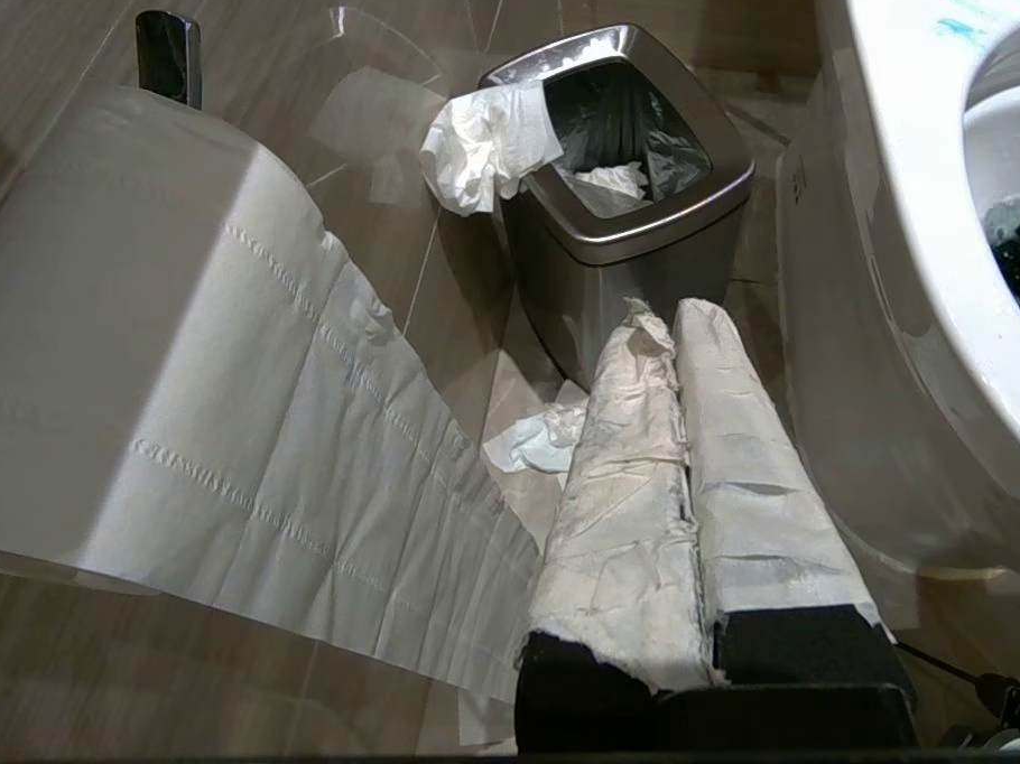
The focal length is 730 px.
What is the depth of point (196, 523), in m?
0.17
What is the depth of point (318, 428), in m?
0.21
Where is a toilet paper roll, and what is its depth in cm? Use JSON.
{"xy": [94, 327], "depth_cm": 15.0}
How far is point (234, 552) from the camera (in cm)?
18.1
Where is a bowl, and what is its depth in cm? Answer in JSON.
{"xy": [890, 182], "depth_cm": 42.0}
